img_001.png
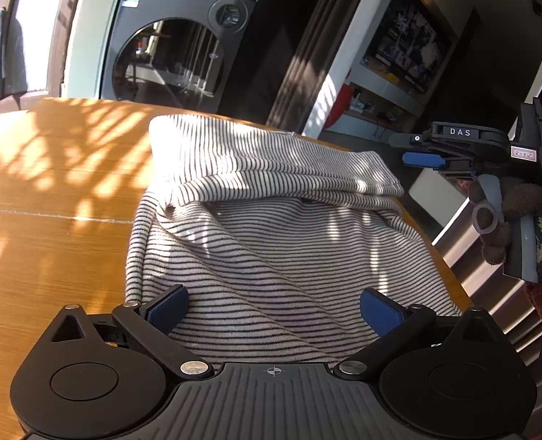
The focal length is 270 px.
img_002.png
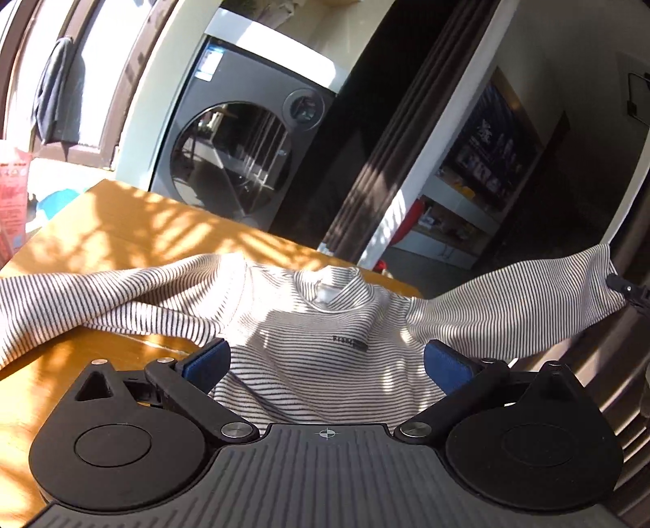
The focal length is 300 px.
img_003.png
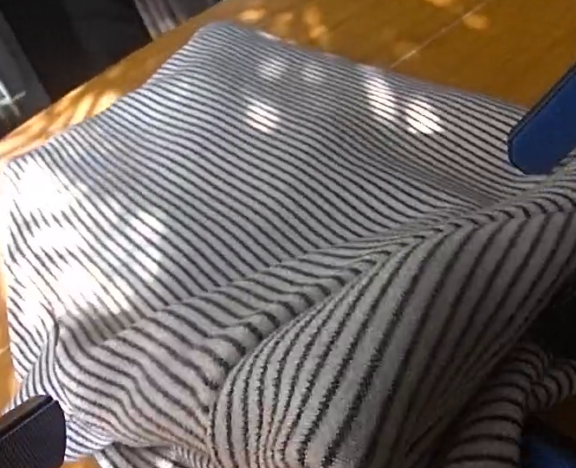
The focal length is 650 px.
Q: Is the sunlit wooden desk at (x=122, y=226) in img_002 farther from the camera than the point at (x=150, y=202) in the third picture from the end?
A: yep
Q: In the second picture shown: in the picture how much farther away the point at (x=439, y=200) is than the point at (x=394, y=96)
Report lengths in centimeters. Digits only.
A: 139.8
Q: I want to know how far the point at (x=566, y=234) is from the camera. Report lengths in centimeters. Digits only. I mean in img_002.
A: 303.8
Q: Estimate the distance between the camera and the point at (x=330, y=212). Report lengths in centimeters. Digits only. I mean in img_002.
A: 161.5
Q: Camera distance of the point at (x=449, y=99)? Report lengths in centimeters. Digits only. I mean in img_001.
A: 303.1
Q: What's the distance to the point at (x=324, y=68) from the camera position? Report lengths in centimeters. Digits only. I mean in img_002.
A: 109.6
